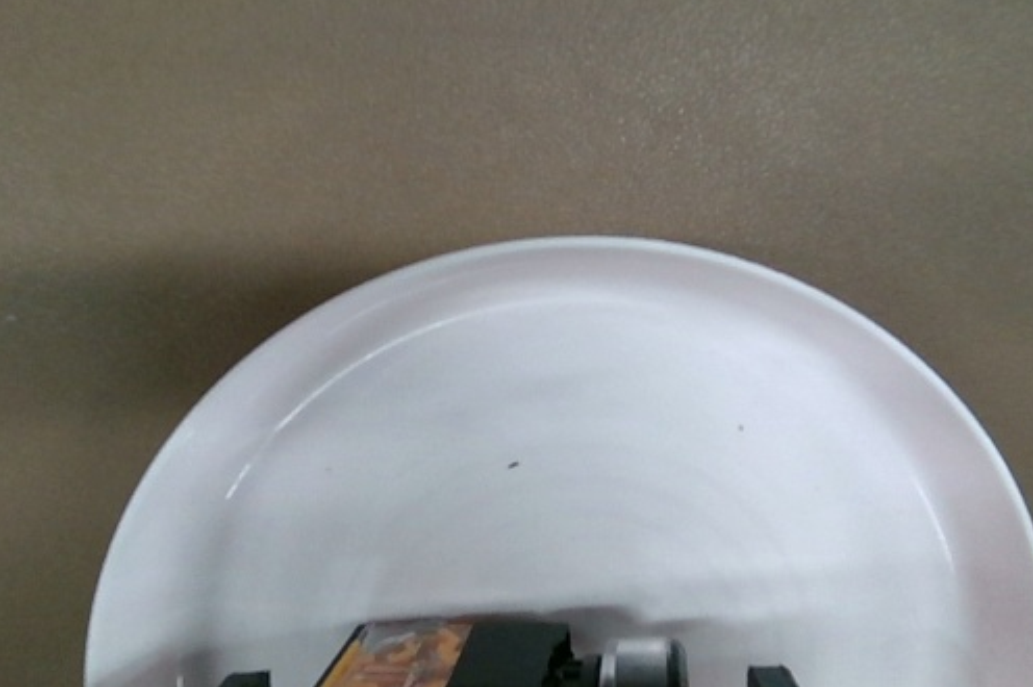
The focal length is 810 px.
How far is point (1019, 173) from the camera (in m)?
0.156
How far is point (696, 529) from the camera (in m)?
0.163
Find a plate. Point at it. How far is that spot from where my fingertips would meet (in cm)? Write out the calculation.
Where the fingertips would meet: at (509, 683), depth ≈ 16.4 cm
Plate: at (621, 438), depth ≈ 15.8 cm
Forward = object depth - fingertip depth = 15.8 - 16.4 = -0.6 cm
Right of the fingertips ≈ 2.2 cm
Down from the fingertips ≈ -5.0 cm
Total distance = sqrt(forward^2 + right^2 + down^2) = sqrt((-0.6)^2 + 2.2^2 + (-5.0)^2) = 5.5 cm
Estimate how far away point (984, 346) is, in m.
0.163
